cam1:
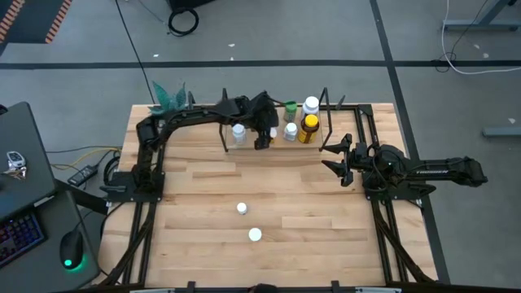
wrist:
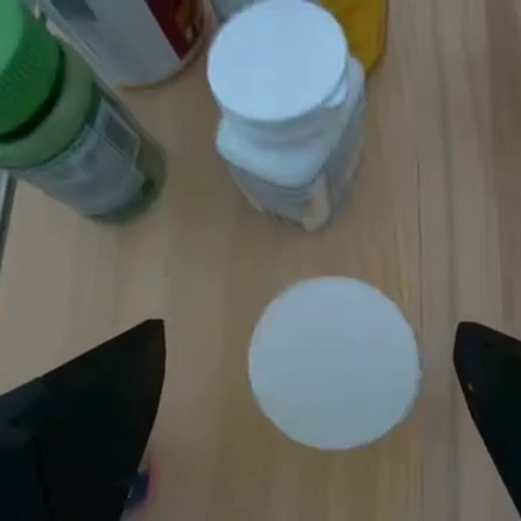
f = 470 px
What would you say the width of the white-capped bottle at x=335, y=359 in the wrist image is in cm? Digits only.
4.4
